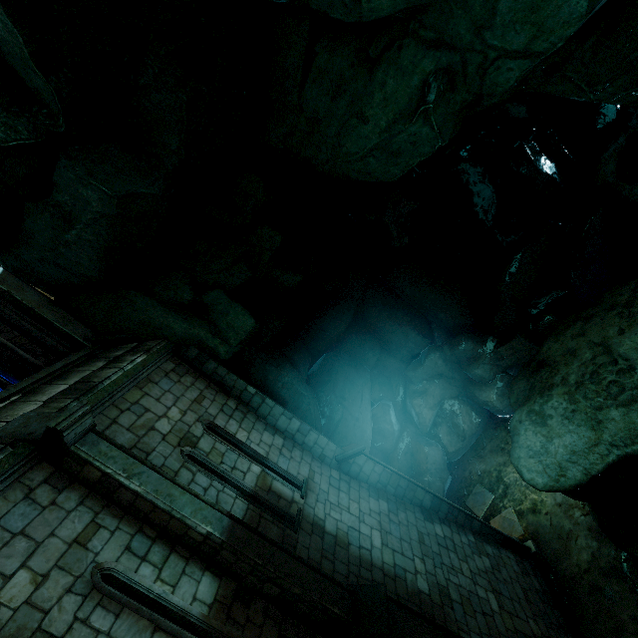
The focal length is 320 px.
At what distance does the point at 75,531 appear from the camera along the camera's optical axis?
4816 millimetres

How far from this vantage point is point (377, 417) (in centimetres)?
1655

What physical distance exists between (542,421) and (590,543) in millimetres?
5848

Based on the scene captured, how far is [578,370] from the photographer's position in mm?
7570

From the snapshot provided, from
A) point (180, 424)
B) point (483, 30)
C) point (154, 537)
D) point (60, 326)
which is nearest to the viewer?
point (483, 30)

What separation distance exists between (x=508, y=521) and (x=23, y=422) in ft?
50.3

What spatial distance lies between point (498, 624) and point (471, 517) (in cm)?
280

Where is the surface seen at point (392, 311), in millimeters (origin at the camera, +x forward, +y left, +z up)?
(16672, -3829, 391)

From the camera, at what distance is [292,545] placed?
6.80m

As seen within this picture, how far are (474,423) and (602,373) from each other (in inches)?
403

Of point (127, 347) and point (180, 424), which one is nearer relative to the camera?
point (180, 424)

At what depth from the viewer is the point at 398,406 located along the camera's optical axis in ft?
57.3

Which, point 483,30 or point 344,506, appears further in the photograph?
point 344,506

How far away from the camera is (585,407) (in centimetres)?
700

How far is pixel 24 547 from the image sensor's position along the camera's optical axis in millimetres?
4367

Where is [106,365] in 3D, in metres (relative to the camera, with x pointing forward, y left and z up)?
(7.47, 4.99, -1.09)

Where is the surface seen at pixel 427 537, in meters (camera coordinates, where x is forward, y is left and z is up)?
(9.13, -3.10, -6.26)

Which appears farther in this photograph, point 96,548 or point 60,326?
point 60,326

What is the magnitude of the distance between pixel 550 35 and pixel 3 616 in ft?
33.2

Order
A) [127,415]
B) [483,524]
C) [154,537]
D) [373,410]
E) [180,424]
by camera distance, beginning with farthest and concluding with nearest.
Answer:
[373,410] → [483,524] → [180,424] → [127,415] → [154,537]

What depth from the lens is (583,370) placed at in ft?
24.5

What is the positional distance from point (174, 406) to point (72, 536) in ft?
10.3

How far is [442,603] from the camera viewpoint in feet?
25.0
